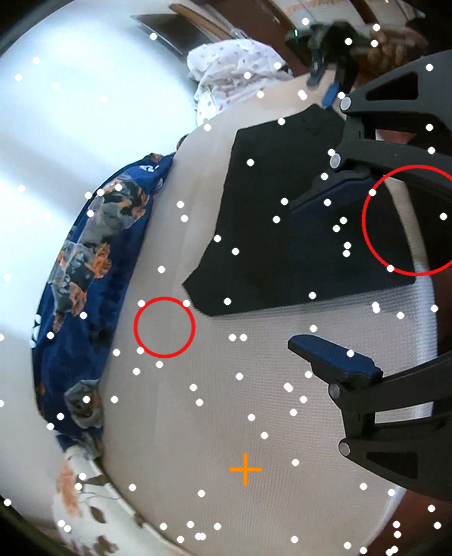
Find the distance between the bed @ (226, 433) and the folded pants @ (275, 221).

approximately 9.3 in

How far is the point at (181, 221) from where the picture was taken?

approximately 16.3 in

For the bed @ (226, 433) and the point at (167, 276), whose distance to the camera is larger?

the point at (167, 276)

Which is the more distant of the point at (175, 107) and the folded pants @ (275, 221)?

the point at (175, 107)

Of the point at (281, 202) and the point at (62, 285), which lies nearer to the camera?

the point at (281, 202)

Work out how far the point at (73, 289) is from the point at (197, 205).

approximately 12.9 in

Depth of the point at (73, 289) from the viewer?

approximately 14.5 in

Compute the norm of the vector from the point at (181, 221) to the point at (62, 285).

approximately 12.5 in

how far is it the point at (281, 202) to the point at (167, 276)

approximately 9.3 in

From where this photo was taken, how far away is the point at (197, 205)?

approximately 15.9 in

